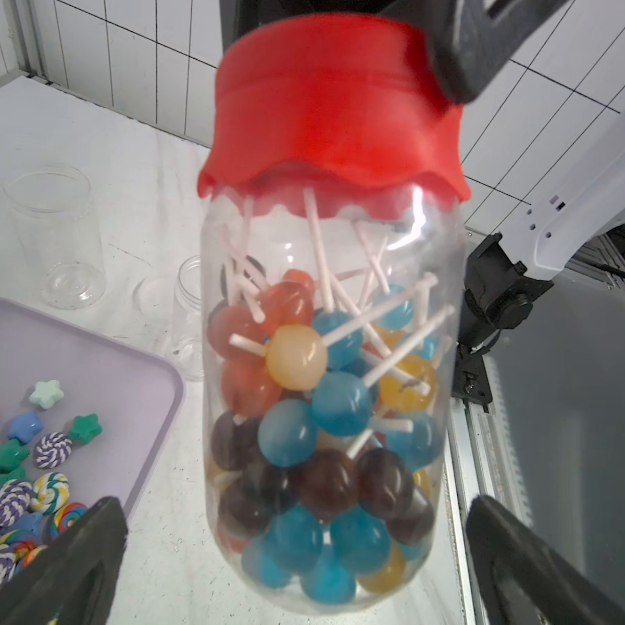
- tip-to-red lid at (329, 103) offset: right 0.7 centimeters / up 9.1 centimeters / forward 1.3 centimeters
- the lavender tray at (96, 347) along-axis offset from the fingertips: 23.0 centimeters
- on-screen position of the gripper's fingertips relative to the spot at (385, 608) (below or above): above
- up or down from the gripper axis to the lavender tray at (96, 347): down
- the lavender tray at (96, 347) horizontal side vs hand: left
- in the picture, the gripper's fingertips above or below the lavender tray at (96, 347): below
